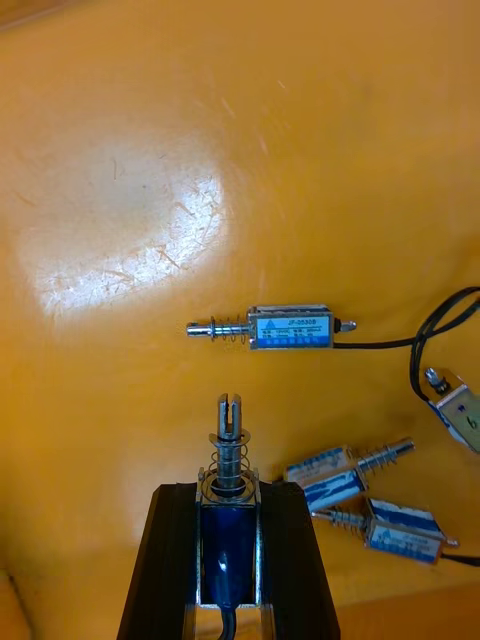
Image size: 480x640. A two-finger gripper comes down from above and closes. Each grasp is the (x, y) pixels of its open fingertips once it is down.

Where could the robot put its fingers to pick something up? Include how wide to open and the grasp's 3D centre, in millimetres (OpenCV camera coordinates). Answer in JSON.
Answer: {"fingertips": [[269, 276], [271, 368]], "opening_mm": 36, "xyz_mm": [15, 5, 151]}

